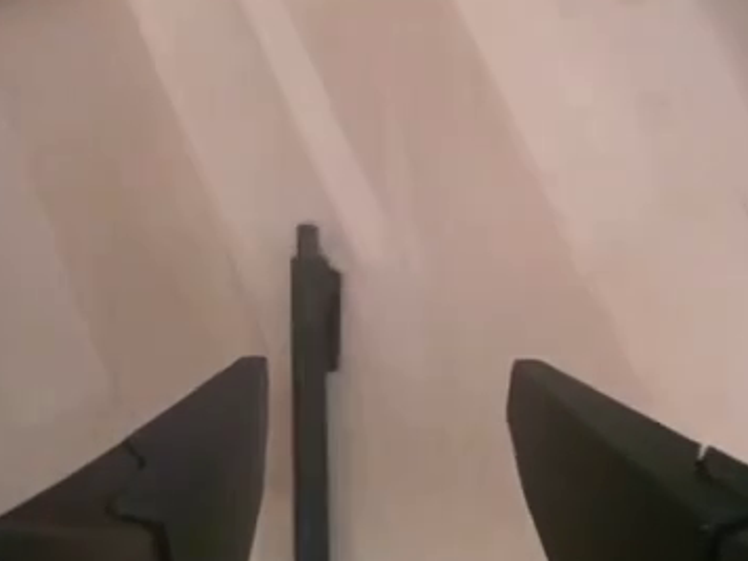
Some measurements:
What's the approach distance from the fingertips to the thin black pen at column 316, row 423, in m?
0.07 m

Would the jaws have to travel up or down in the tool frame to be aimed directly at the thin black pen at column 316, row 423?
Down

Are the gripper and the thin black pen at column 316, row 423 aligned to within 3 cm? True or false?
False

